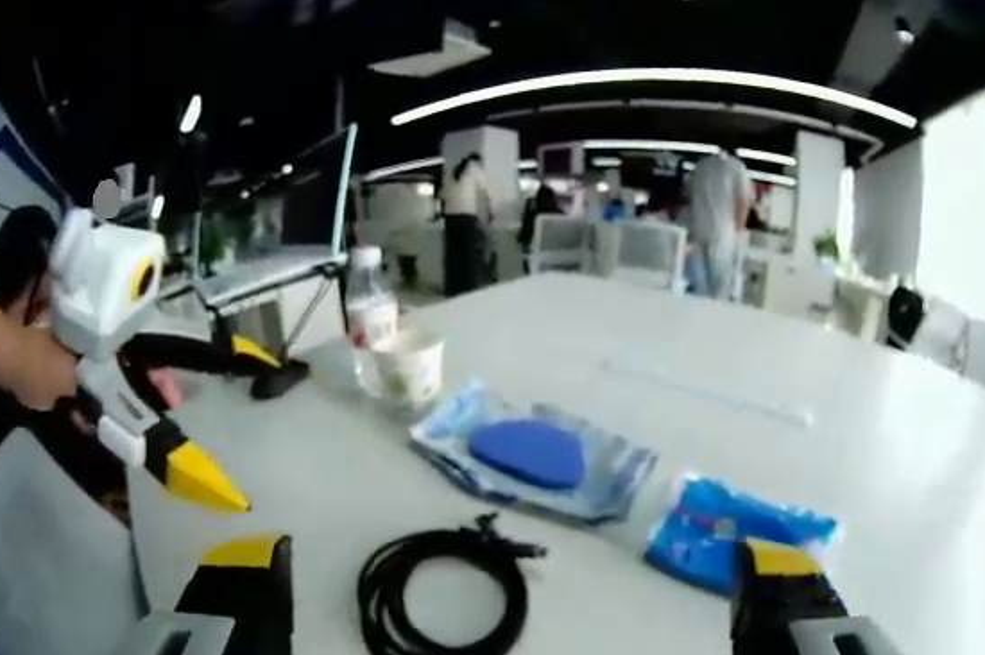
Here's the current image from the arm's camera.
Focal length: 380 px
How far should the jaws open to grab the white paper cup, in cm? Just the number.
6.7
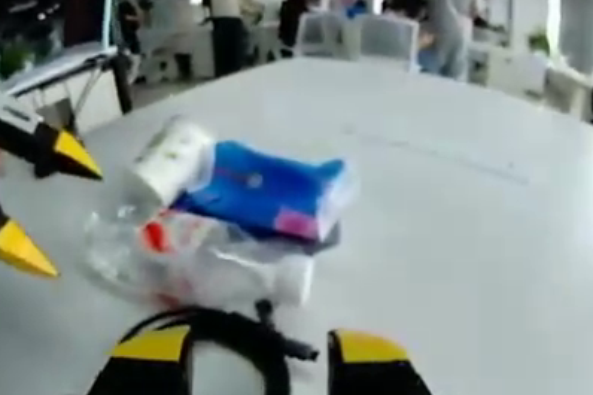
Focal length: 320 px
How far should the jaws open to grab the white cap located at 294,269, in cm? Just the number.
2.2
